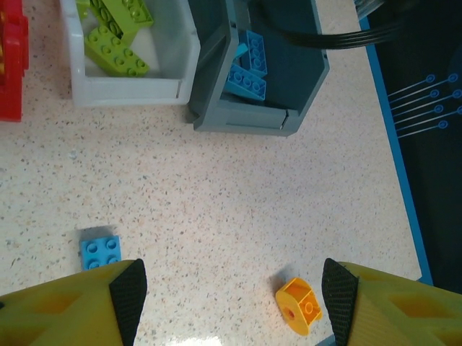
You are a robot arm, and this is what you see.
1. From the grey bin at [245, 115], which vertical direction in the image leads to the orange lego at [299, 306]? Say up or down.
down
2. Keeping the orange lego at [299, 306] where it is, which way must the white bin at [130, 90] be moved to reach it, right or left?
right
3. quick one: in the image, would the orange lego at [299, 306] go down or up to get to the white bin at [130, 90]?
up
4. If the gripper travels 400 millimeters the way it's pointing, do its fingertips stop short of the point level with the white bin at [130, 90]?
no
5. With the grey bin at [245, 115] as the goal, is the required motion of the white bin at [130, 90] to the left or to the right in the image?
right
